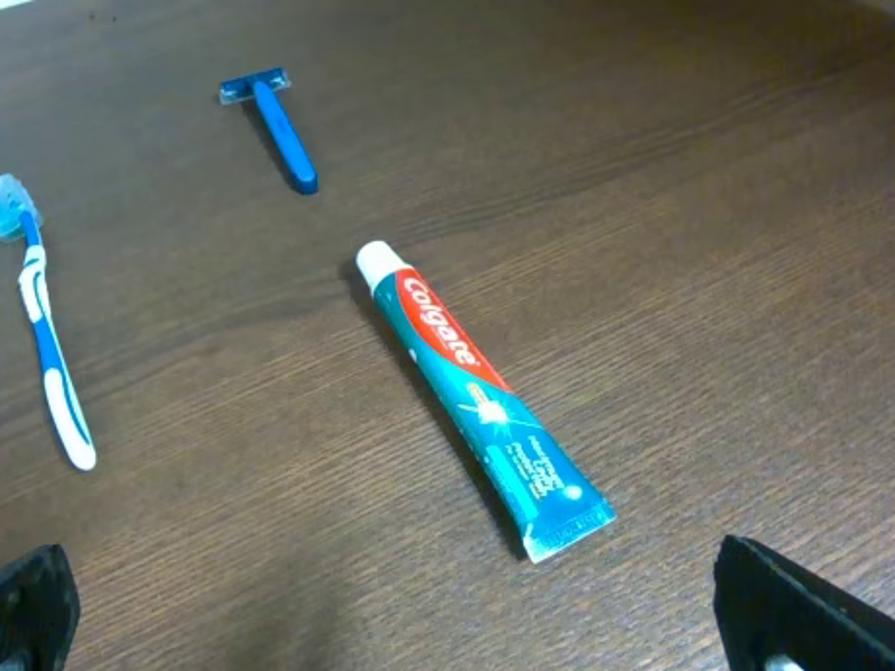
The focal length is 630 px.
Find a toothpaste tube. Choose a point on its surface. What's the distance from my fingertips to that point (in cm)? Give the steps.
Where the fingertips would meet: pixel (374, 579), depth ≈ 9.5 cm
Toothpaste tube: pixel (557, 504), depth ≈ 20.9 cm
Forward = object depth - fingertip depth = 20.9 - 9.5 = 11.4 cm
Right of the fingertips ≈ 6.0 cm
Down from the fingertips ≈ 1.7 cm
Total distance = √(forward² + right² + down²) = √(11.4² + 6.0² + 1.7²) = 13.0 cm
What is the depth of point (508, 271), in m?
0.29
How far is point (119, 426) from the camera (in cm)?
24.8
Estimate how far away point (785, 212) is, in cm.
30.0
